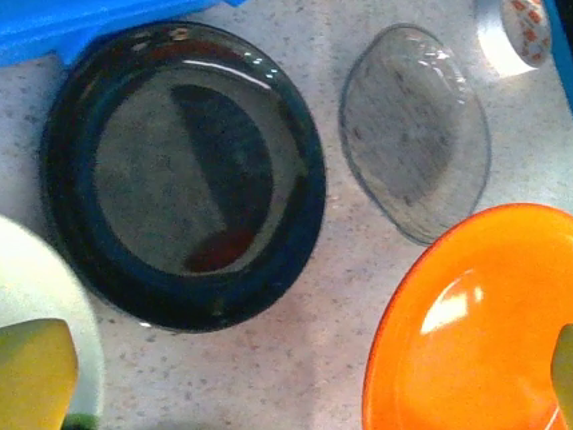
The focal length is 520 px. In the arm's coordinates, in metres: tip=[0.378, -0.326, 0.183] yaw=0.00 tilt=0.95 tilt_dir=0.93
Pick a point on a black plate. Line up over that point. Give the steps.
Black plate: pixel (183, 174)
Where the gripper would land: (74, 312)
Offset right in the picture ~ 0.049 m
Offset up in the picture ~ 0.065 m
Picture right, in the arm's axes = (cos(yaw), sin(yaw)) = (cos(0.00), sin(0.00)) = (1.000, 0.000)
Picture up, in the arm's axes = (-sin(yaw), cos(yaw)) = (0.000, 1.000)
Move = offset right * picture right + offset up * picture up = 0.049 * (1.000, 0.000) + 0.065 * (0.000, 1.000) = (0.049, 0.065) m
New position = tip + move = (0.378, -0.326) + (0.049, 0.065) = (0.427, -0.261) m
Distance to move = sqrt(0.049**2 + 0.065**2) = 0.081 m
Lined up to begin with (within 0.02 m)? 0.081 >= 0.02, so no
